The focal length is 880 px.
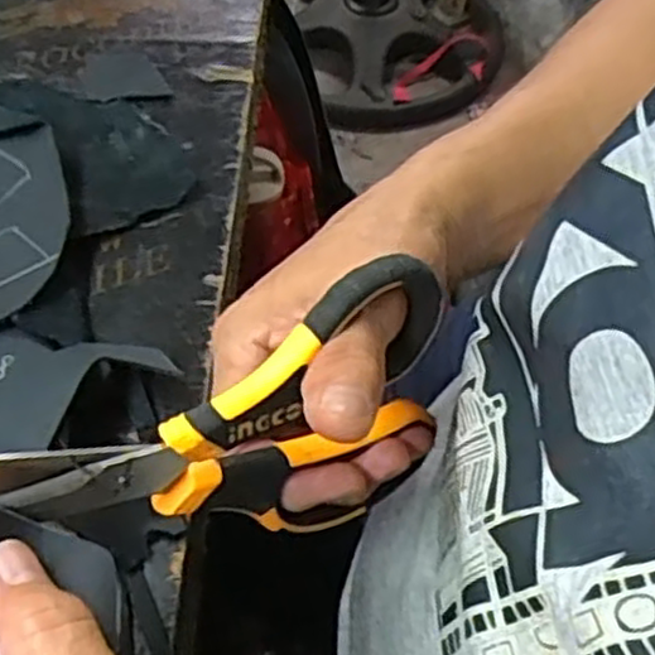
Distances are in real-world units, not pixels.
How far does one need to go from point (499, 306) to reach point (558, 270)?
0.094ft

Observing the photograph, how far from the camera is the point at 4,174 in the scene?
0.363 m

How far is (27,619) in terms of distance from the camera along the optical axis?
0.187 metres

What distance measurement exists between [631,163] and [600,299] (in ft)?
0.118

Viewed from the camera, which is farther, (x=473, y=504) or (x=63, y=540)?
(x=473, y=504)

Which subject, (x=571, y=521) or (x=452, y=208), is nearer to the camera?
(x=571, y=521)

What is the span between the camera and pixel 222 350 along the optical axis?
0.289 meters

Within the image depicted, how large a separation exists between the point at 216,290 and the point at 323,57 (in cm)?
131.9

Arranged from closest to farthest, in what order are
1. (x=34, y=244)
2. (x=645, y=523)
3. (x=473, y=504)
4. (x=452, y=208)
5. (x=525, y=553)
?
(x=645, y=523) < (x=525, y=553) < (x=473, y=504) < (x=452, y=208) < (x=34, y=244)

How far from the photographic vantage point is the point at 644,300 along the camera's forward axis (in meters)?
0.219

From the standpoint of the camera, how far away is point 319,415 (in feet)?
0.749

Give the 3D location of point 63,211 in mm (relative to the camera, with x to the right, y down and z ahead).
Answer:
(-109, -48, 354)

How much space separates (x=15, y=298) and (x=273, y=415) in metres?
0.133

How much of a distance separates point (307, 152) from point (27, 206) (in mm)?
491

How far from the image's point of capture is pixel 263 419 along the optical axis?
0.829ft

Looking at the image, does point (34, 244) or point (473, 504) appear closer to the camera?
point (473, 504)

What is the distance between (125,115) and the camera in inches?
16.37

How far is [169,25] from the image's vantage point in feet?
1.507

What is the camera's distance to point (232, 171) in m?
0.402

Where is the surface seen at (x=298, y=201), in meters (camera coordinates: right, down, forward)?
(-0.027, -0.109, 0.764)

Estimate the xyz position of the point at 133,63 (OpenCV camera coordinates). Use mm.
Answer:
(-99, -134, 438)

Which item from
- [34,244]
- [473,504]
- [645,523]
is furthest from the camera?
[34,244]

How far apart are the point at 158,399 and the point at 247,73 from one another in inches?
7.63
